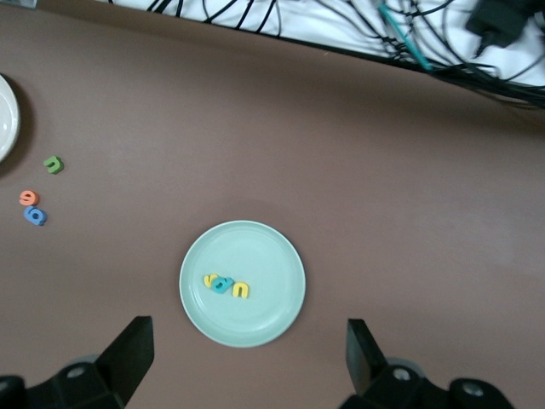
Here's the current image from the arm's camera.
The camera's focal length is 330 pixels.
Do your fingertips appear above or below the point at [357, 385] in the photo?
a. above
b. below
a. above
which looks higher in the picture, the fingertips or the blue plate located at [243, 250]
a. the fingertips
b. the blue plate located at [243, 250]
b. the blue plate located at [243, 250]
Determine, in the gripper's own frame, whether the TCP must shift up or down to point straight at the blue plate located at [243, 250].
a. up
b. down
b. down
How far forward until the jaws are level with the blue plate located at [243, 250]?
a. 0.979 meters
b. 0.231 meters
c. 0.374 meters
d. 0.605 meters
c. 0.374 meters
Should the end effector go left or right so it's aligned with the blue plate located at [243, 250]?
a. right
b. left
b. left
